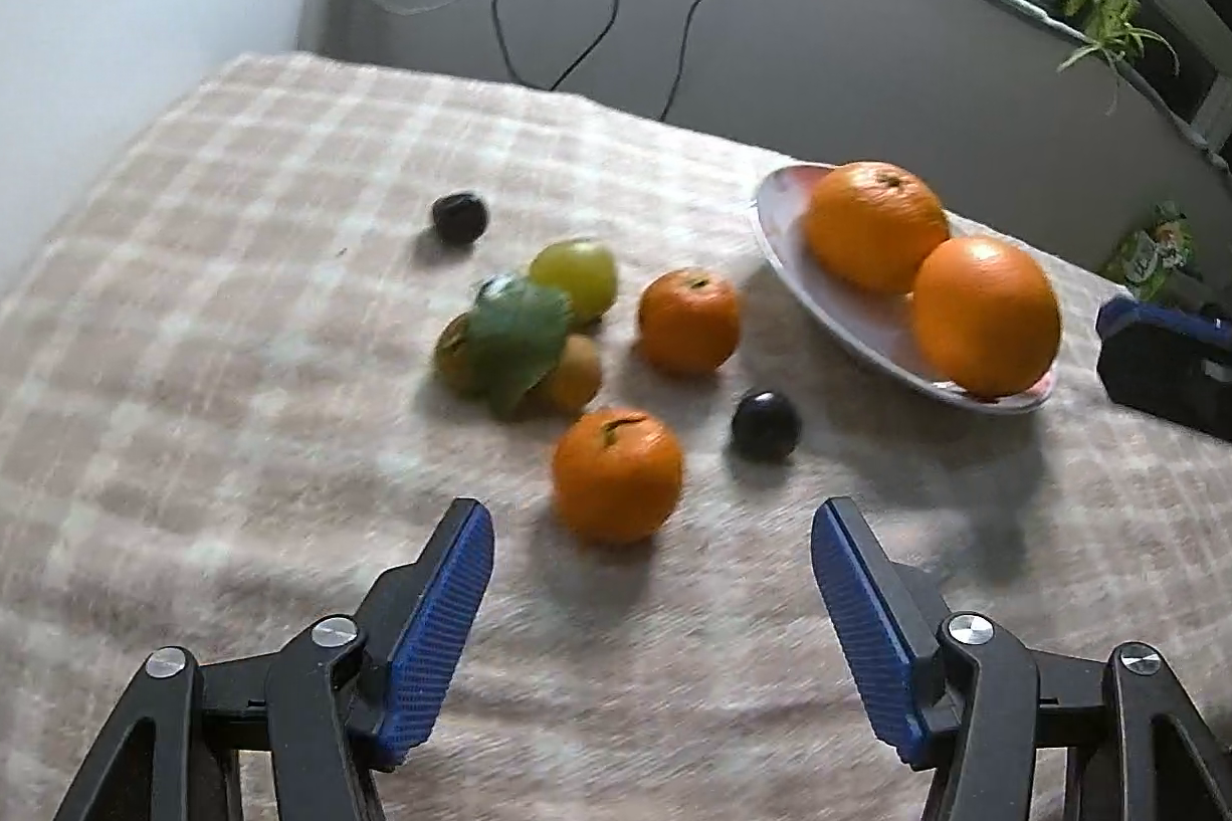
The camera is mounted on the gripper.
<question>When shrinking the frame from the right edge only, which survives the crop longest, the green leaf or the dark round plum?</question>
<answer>the green leaf</answer>
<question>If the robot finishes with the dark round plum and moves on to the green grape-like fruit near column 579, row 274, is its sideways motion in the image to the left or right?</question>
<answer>left</answer>
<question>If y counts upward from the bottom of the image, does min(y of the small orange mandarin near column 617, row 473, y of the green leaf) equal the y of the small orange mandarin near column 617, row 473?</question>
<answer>yes</answer>
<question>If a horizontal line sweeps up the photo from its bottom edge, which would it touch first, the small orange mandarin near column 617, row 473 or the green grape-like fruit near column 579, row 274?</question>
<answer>the small orange mandarin</answer>
